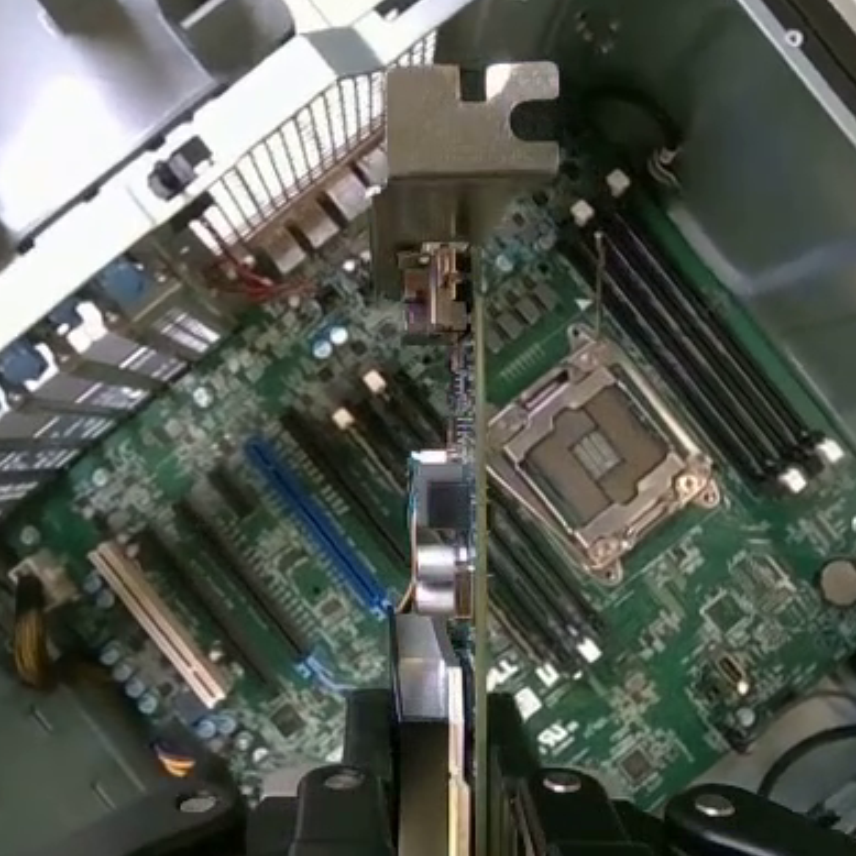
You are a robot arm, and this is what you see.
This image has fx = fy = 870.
Q1. Could you tell me the width of the processor socket seen at (593, 452)?
A1. I'd say 72 millimeters.

Q2. How far does the processor socket seen at (593, 452) lie from the point of view of this shot?
A2. I'd estimate 383 millimeters.

